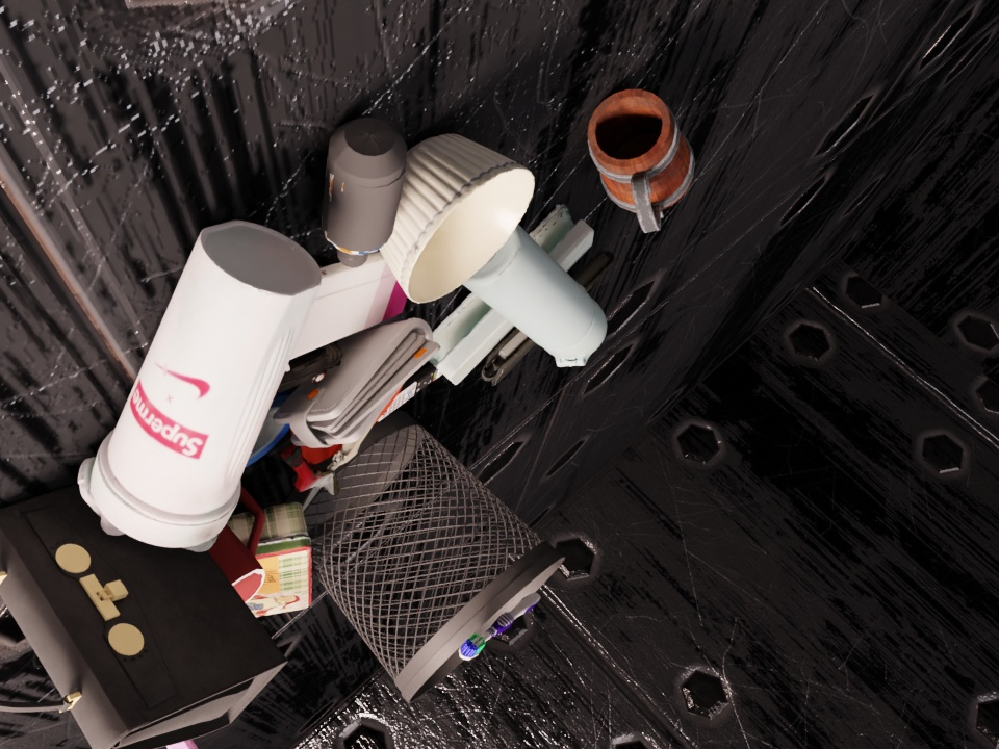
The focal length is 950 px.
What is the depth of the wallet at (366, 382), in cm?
70.9
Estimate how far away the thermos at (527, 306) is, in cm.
83.7
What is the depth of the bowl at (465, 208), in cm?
64.6
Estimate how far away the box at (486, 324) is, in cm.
93.0
